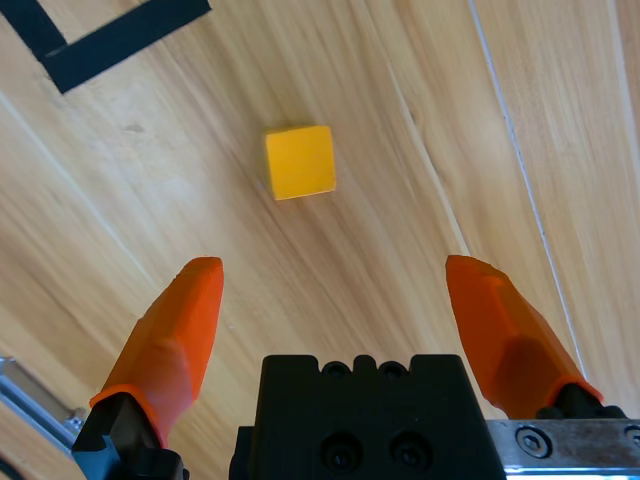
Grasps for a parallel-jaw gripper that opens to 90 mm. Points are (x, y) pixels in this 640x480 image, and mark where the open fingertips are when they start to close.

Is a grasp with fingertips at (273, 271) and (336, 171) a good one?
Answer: No

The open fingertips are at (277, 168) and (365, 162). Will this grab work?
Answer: No

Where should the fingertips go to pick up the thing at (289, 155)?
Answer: [[247, 162], [338, 153]]

